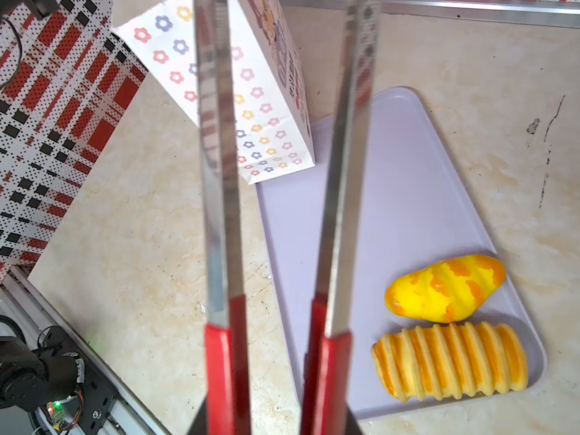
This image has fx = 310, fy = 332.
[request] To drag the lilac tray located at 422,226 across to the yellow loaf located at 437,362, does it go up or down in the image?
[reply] Down.
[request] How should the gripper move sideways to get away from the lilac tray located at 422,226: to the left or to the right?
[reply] Left.
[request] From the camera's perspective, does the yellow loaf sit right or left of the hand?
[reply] Right.
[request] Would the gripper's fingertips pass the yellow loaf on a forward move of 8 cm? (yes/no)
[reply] No.
